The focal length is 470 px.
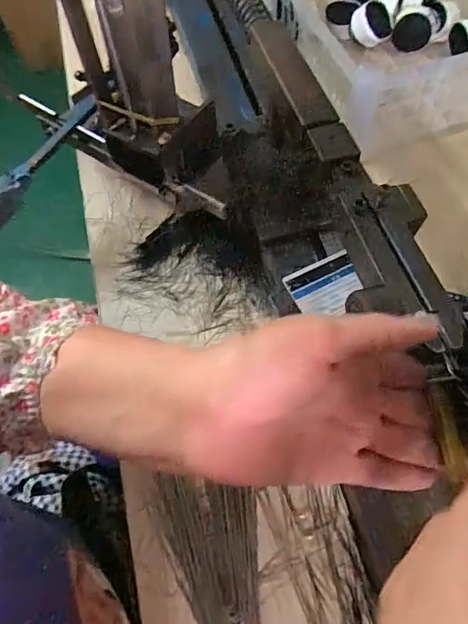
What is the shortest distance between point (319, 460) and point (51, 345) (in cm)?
15.3

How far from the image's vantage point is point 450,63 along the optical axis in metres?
0.424

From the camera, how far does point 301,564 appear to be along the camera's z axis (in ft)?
1.190

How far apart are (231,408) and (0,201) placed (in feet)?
1.026

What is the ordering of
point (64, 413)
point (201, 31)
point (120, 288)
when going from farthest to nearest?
point (201, 31) → point (120, 288) → point (64, 413)

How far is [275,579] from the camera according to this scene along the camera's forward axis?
0.359m

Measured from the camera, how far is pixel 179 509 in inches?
14.77

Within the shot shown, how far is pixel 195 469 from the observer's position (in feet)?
0.742

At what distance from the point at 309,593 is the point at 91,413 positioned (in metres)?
0.219

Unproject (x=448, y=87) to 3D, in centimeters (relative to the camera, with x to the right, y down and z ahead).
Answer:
(22.0, -23.0, 45.1)

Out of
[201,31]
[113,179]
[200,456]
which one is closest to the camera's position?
[200,456]

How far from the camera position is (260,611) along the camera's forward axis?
13.75 inches

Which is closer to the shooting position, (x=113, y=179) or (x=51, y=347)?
(x=51, y=347)

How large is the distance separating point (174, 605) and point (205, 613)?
22 mm

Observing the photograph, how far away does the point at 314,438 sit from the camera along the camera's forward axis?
0.778 ft

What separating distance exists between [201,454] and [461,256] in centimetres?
34.8

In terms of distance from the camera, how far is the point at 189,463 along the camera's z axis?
225 mm

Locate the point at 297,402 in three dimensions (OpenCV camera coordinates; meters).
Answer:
(0.029, 0.040, 0.220)

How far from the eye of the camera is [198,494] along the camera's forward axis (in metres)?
0.378

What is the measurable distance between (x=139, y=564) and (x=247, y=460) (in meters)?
0.194

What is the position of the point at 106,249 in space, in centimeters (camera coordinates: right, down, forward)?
(-13.1, -6.6, 48.2)

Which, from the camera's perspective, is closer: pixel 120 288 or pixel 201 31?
pixel 120 288

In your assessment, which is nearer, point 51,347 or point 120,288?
point 51,347
